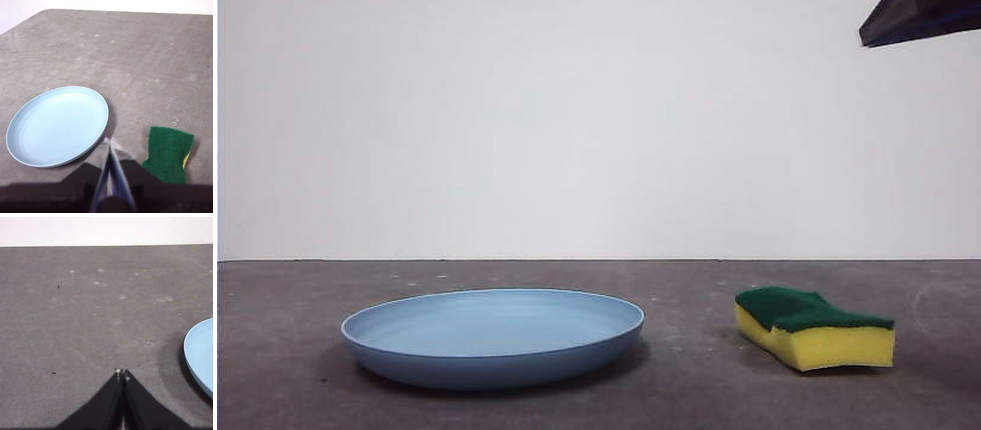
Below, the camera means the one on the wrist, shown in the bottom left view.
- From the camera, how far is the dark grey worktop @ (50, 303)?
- Roughly 448 millimetres.
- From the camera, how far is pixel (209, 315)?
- Roughly 423 millimetres.
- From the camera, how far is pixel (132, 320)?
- Roughly 405 millimetres.
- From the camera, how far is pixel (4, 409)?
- Roughly 259 millimetres.
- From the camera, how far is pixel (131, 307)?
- Roughly 443 millimetres.
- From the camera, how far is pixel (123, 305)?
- Roughly 449 millimetres.
